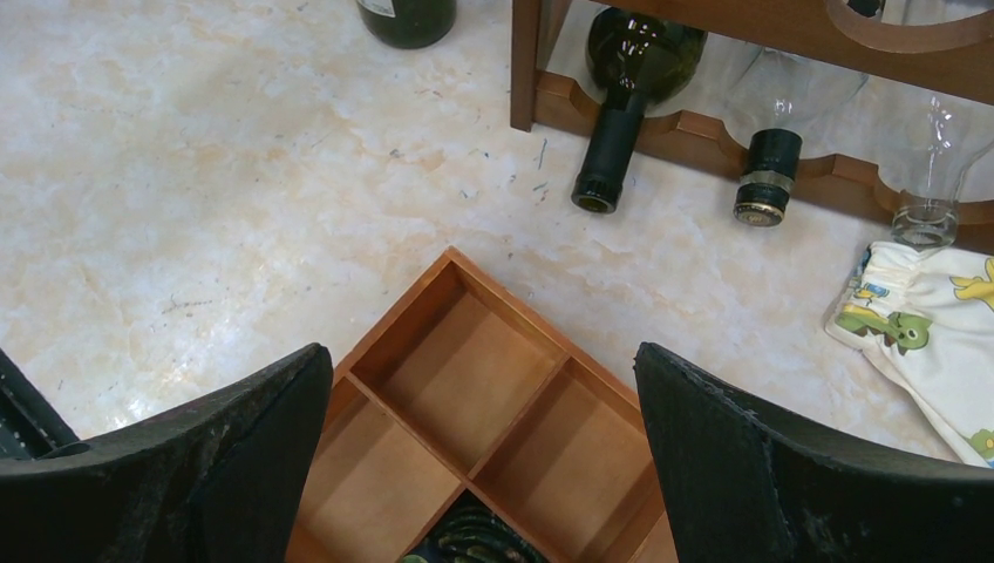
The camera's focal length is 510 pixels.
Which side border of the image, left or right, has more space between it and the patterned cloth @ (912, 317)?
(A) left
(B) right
A
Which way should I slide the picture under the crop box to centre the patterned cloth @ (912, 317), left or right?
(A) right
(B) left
B
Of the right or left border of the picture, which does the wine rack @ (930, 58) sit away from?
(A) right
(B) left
B
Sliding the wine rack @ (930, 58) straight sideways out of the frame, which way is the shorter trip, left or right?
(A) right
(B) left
A
